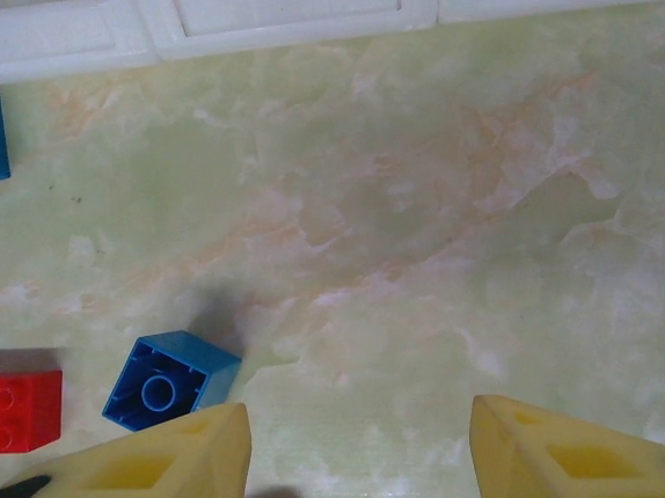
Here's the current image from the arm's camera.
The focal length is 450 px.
| the surface at column 264, row 57 depth from viewpoint (centimeters) | 22 |
| foreground pick, the surface at column 512, row 227 vs the blue lego seen at column 170, row 380 | blue lego seen at column 170, row 380 |
| spatial distance the blue lego seen at column 170, row 380 to the surface at column 112, row 285 (centimeters) | 7 |
| the surface at column 112, row 285 distance from lens (centimeters) | 22 |
| measured depth of the surface at column 448, row 489 (centimeters) | 19 |
